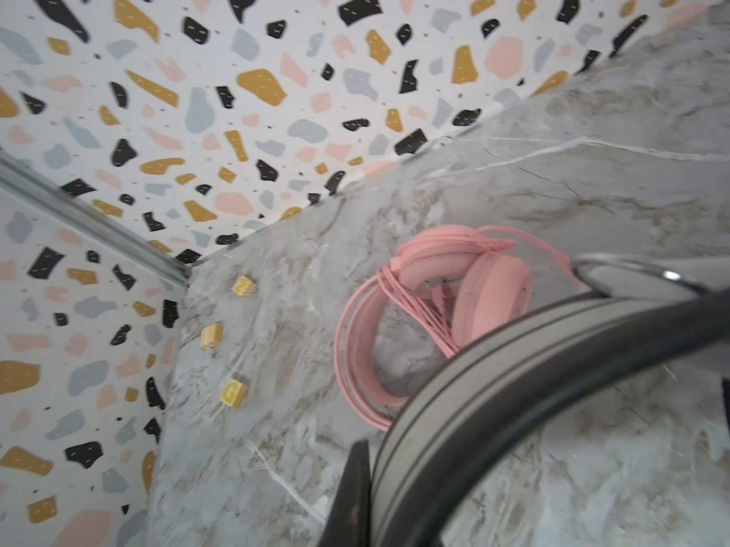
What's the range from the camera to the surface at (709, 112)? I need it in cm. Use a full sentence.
The distance between the lens and the surface at (709, 112) is 34.5 centimeters.
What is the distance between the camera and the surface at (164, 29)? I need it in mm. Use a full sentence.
From where the picture was taken, the surface at (164, 29) is about 391 millimeters away.
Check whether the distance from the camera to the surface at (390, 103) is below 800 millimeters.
yes
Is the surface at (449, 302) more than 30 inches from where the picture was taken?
no
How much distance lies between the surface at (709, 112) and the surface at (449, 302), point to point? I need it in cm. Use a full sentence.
The segment joining the surface at (709, 112) and the surface at (449, 302) has a length of 37.9 centimeters.
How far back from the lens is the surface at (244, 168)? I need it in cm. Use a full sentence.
The estimated depth of the surface at (244, 168) from the camera is 53.6 centimeters.
